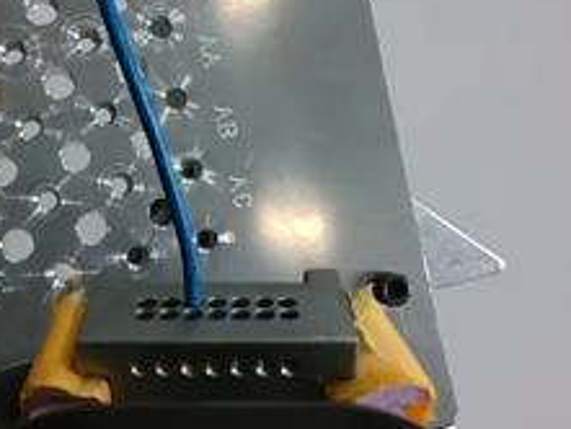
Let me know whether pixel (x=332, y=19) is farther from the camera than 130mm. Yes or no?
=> Yes.
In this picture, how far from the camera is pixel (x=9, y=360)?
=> 197mm.
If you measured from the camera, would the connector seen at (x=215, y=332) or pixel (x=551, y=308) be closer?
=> The connector seen at (x=215, y=332).
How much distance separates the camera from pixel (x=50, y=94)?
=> 202mm.
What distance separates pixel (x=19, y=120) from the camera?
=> 199mm.
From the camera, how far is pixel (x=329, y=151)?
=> 224mm.
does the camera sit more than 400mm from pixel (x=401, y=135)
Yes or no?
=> No.
